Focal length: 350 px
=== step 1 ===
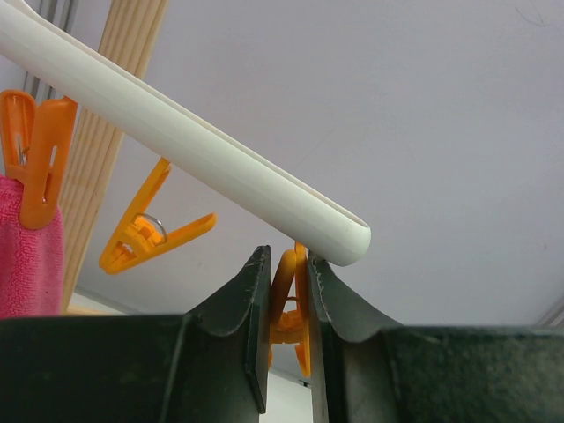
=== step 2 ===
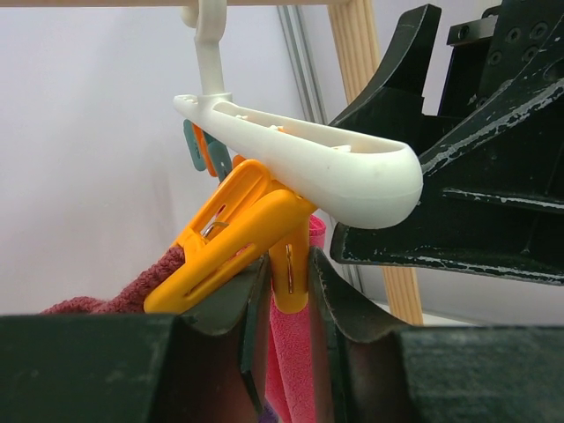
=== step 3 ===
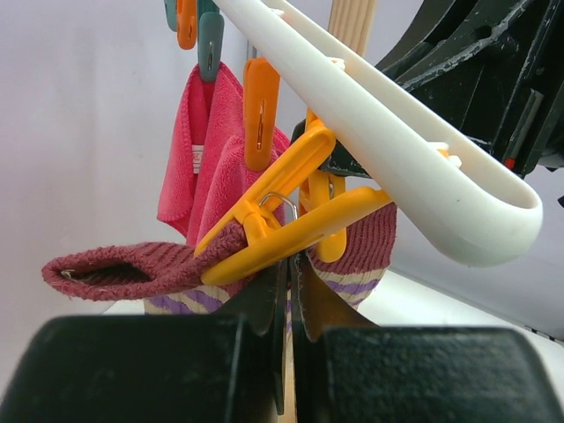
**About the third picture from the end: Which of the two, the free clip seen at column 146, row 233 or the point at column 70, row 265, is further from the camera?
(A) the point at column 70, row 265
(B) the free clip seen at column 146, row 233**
A

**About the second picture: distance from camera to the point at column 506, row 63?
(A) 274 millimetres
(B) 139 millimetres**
B

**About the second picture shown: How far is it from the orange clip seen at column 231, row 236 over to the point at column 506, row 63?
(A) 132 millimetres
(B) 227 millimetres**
A

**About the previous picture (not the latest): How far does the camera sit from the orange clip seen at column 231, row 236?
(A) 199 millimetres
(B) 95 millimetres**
B

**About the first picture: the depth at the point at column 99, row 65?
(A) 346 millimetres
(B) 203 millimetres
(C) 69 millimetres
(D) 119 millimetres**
D

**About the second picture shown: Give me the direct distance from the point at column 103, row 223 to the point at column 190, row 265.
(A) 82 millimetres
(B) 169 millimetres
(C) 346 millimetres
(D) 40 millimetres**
C

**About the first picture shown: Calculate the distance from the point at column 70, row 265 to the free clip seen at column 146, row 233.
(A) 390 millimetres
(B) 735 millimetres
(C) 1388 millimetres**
A

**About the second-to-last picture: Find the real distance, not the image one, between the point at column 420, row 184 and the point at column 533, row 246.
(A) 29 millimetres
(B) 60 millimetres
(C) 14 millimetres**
B

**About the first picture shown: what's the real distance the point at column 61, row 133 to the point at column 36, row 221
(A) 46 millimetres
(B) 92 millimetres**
A

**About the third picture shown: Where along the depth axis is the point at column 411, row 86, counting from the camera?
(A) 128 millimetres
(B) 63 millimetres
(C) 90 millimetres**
A

